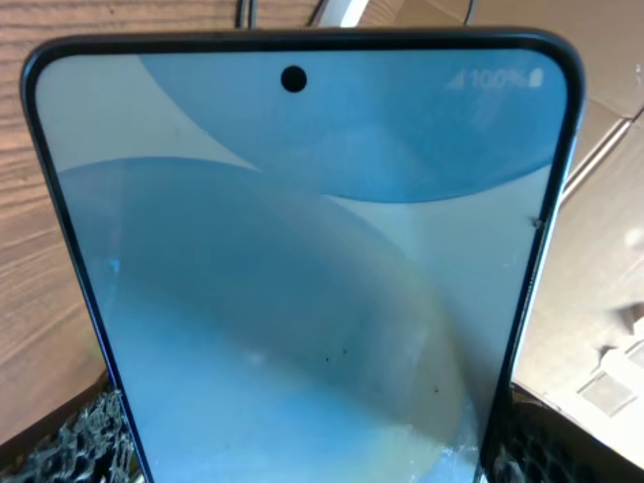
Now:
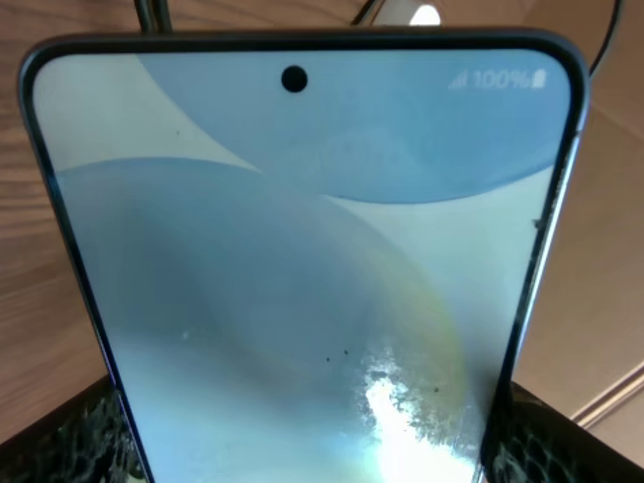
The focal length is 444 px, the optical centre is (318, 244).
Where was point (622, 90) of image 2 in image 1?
[502, 17]
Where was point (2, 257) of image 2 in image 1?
hidden
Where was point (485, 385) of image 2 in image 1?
on the gripper
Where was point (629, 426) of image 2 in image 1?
hidden
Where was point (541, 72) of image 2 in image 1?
moved
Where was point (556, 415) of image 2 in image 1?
on the gripper
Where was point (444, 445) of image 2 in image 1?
moved
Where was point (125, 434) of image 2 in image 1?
on the gripper
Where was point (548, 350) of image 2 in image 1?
hidden
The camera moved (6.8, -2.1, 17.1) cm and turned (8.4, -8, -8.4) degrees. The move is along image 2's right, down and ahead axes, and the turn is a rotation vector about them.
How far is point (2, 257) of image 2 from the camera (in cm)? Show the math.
Match in image 1: hidden, so can't triangulate
Depth by eye ≈ 18.8 cm
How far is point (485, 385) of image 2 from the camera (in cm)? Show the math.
Match in image 1: it moves with the camera, so can't triangulate
Depth by eye ≈ 8.1 cm
